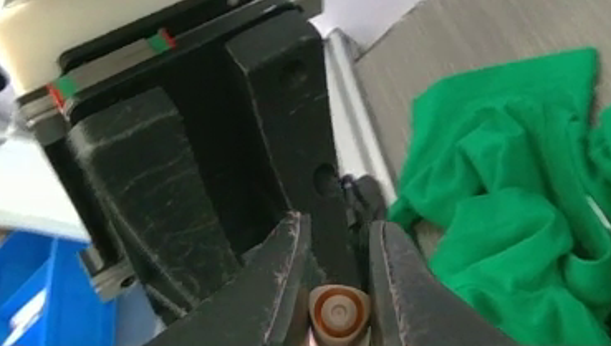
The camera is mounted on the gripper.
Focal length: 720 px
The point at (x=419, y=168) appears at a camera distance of 53.3 centimetres.
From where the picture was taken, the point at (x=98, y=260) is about 22.6 centimetres away.
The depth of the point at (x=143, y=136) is 15.6 centimetres.
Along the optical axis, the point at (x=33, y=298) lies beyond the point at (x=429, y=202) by 41.2 centimetres.
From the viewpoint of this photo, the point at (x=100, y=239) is 21.1 centimetres away.
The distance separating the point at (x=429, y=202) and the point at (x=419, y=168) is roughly 5.5 centimetres.
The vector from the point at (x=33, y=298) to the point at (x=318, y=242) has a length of 79.2 centimetres.
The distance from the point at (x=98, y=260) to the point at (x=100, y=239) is 1.7 centimetres.
